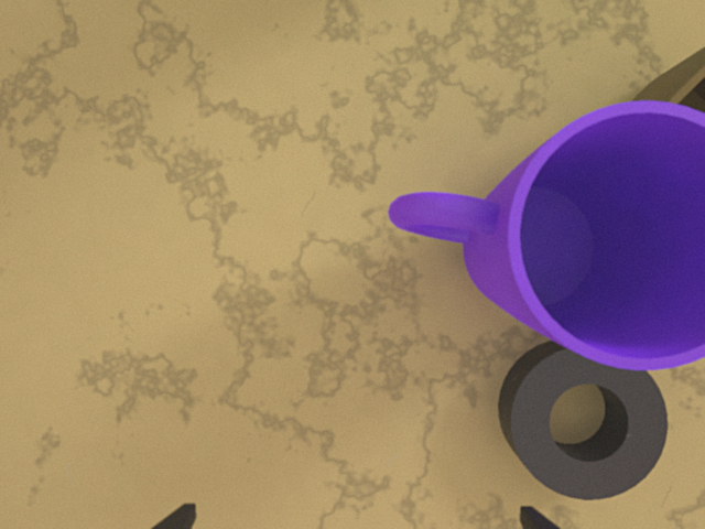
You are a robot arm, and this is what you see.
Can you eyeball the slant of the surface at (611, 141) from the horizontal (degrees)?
87

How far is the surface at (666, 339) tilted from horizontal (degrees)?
88

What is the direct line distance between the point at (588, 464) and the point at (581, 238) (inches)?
3.7

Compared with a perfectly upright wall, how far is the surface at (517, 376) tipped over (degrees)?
0

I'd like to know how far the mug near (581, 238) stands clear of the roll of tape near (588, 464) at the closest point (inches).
0.5

